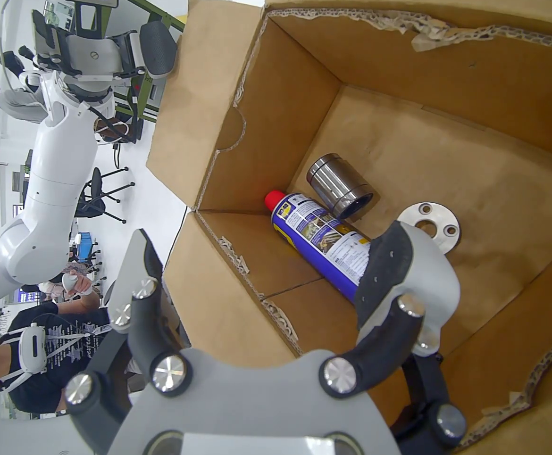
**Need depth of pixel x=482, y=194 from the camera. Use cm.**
It's roughly 21.3 centimetres from the lens.

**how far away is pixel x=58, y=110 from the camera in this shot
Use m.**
Depth: 0.300 metres.

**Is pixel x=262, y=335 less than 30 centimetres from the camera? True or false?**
True

